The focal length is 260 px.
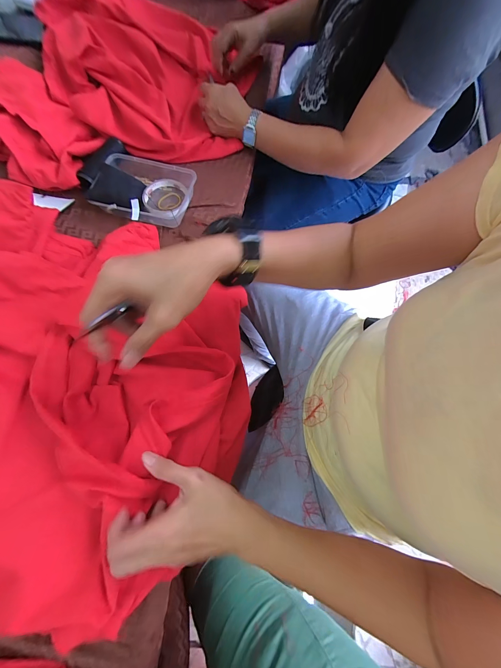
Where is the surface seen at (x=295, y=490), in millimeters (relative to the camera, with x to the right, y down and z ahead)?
(77, 269, 449)

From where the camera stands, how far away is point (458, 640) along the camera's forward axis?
210mm

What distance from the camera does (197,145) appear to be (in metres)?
0.53

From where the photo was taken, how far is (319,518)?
42.3cm

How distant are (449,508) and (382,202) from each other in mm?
724

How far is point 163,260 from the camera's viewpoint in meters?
0.22

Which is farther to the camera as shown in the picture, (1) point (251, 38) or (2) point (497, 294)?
(1) point (251, 38)

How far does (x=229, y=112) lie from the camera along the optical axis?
1.658 feet

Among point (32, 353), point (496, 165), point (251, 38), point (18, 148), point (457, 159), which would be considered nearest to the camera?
point (496, 165)

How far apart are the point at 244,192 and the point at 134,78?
0.33 m

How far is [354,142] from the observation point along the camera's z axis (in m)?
0.46

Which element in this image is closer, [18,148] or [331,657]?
[331,657]

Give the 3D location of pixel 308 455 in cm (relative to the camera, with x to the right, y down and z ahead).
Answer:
(9.8, 20.6, 44.2)

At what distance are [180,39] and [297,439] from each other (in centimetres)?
93.8

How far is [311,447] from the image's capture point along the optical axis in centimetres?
43.1

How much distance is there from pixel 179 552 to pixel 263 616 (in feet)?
1.11

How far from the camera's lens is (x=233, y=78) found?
609 millimetres

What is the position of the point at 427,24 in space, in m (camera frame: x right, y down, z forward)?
(0.243, -0.426, 0.360)

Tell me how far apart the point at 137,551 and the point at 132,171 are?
599mm

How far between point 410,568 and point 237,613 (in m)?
0.35

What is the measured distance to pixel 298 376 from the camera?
509 millimetres

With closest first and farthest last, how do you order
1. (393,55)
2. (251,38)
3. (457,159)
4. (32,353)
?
(32,353), (393,55), (251,38), (457,159)
